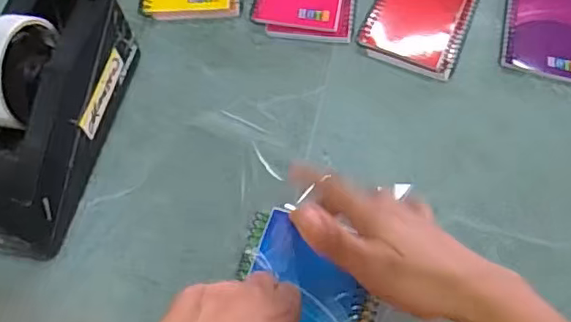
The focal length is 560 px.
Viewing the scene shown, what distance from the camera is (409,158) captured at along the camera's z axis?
490mm

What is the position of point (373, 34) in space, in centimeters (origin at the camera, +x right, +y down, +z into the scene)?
(8.7, -12.4, 54.0)

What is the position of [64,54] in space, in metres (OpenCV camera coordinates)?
(-0.165, -0.081, 0.442)

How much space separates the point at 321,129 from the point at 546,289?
0.750ft

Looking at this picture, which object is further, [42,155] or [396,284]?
[42,155]

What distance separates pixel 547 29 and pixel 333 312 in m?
0.360

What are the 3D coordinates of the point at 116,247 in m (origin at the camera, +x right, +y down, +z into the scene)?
(-0.131, 0.067, 0.467)

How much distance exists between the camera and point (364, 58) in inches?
20.99

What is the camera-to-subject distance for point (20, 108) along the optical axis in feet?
1.395

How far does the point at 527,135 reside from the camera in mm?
486

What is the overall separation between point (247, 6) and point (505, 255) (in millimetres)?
337

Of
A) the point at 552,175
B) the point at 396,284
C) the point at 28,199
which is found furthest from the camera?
the point at 552,175

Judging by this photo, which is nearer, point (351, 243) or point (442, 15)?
point (351, 243)

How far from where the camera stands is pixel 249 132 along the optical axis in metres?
0.500

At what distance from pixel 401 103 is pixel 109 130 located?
0.261 metres

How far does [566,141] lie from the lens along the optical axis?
48.5 cm

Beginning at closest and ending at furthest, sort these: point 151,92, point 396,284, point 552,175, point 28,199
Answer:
point 396,284, point 28,199, point 552,175, point 151,92

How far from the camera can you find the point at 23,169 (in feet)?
1.388

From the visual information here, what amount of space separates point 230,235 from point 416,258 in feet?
0.647

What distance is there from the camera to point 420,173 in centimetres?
48.2

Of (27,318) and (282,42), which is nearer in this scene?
(27,318)

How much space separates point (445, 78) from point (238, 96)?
0.195 meters

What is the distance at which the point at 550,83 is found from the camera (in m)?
0.513
